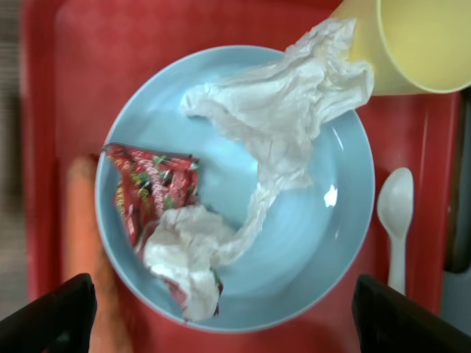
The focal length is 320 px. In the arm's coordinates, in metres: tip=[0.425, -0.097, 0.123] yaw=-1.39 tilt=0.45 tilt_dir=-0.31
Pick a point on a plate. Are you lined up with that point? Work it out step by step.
Plate: at (297, 260)
Going straight down, the gripper lands at: (190, 225)
Gap right in the image ≈ 0.082 m
Gap up in the image ≈ -0.036 m
Image right, in the arm's axes = (cos(yaw), sin(yaw)) = (cos(-1.39), sin(-1.39)) = (0.180, -0.984)
Image up, in the arm's axes = (-sin(yaw), cos(yaw)) = (0.984, 0.180)
Move = gap right × image right + gap up × image up = 0.082 × (0.180, -0.984) + (-0.036) × (0.984, 0.180) = (-0.021, -0.087) m
Goal = tip + move = (0.425, -0.097) + (-0.021, -0.087) = (0.404, -0.184) m
Distance to move = √((-0.021)² + (-0.087)²) = 0.089 m
Lined up (within 0.02 m)? 0.089 ≥ 0.02, so no
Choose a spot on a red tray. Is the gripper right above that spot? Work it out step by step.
Red tray: at (99, 43)
Going straight down, the gripper lands at: (190, 225)
Gap right in the image ≈ -0.053 m
Gap up in the image ≈ 0.109 m
Image right, in the arm's axes = (cos(yaw), sin(yaw)) = (cos(-1.39), sin(-1.39)) = (0.180, -0.984)
Image up, in the arm's axes = (-sin(yaw), cos(yaw)) = (0.984, 0.180)
Move = gap right × image right + gap up × image up = -0.053 × (0.180, -0.984) + 0.109 × (0.984, 0.180) = (0.098, 0.072) m
Goal = tip + move = (0.425, -0.097) + (0.098, 0.072) = (0.523, -0.025) m
Distance to move = √(0.098² + 0.072²) = 0.122 m
Lined up (within 0.02 m)? 0.122 ≥ 0.02, so no
